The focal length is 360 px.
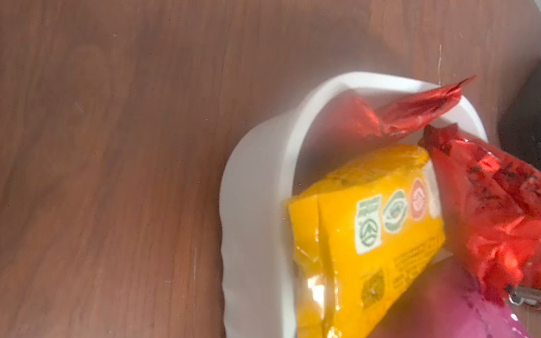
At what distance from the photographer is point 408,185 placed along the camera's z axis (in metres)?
0.150

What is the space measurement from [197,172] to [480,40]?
321 mm

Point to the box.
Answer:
[254, 176]

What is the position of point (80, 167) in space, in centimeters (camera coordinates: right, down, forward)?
(-7.4, 0.0, 14.2)

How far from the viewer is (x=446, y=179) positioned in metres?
0.173

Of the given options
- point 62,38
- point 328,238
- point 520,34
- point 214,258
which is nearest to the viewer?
point 328,238

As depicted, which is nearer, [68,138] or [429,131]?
[68,138]

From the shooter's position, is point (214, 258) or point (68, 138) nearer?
point (68, 138)

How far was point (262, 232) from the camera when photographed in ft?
0.441

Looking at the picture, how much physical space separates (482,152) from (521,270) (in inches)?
2.15

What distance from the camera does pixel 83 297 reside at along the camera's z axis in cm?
14.1

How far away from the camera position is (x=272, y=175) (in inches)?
5.18

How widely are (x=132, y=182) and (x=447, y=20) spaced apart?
11.61 inches

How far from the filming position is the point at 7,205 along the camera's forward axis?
5.03 inches

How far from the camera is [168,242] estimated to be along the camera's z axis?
0.529 ft

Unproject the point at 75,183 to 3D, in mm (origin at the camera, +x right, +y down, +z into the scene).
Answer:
(-76, 5, 141)

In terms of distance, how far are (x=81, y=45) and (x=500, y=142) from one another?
1.268 ft

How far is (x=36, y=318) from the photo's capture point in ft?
0.433
